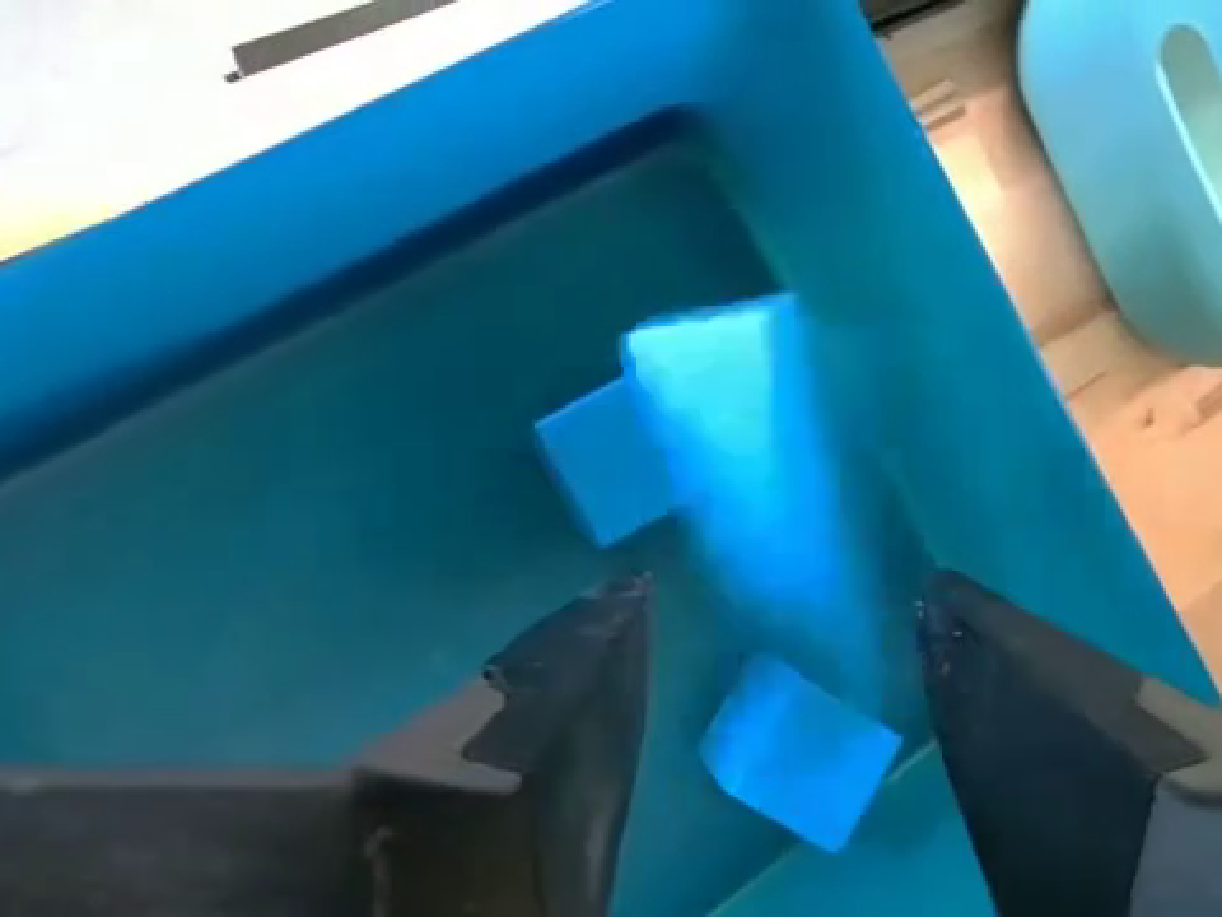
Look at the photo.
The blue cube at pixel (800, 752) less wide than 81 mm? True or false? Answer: true
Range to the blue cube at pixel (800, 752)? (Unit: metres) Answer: 0.175 m
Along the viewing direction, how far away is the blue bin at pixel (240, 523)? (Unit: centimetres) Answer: 17.6 cm
